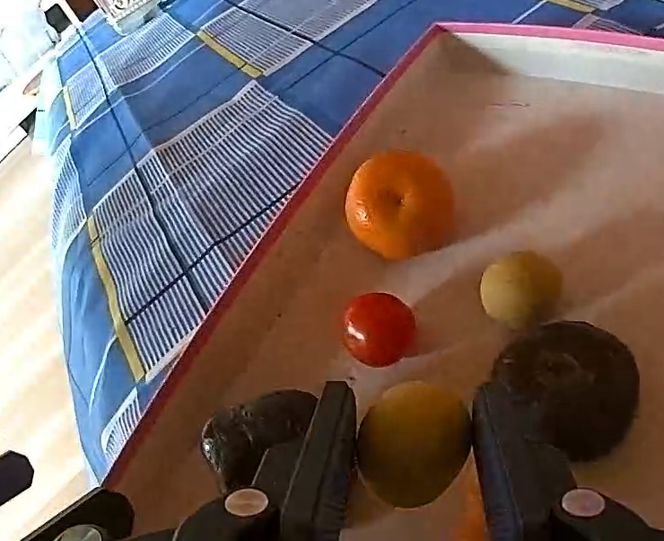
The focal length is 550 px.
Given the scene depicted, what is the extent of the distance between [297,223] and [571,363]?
127 millimetres

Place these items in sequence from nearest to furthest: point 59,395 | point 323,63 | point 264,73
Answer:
point 323,63 < point 264,73 < point 59,395

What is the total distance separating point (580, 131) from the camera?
0.714ft

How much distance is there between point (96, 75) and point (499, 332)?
1.793ft

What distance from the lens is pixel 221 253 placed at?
0.271 metres

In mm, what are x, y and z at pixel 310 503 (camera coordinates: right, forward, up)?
(-4, 79, -35)

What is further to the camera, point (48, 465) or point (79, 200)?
point (48, 465)

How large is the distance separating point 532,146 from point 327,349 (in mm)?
123

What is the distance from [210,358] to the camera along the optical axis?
0.209 meters

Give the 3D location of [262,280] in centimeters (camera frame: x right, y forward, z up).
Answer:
(-2.8, 22.1, -0.4)

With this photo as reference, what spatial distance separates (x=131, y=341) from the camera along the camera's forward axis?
26.5 cm

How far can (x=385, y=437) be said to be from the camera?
0.351 ft

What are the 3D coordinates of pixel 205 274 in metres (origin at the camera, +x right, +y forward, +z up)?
(-0.063, 0.268, -0.002)

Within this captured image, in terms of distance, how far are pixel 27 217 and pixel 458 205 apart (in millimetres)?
1911

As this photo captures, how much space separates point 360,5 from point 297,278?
0.251 metres

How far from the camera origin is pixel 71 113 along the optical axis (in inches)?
20.27

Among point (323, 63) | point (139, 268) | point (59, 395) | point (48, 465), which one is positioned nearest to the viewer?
point (139, 268)

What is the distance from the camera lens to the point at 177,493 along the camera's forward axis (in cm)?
20.0

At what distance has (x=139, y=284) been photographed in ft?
0.940

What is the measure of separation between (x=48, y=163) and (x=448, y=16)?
40.8cm

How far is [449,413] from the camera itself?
0.355 feet

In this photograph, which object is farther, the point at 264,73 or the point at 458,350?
the point at 264,73

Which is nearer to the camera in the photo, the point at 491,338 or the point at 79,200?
the point at 491,338
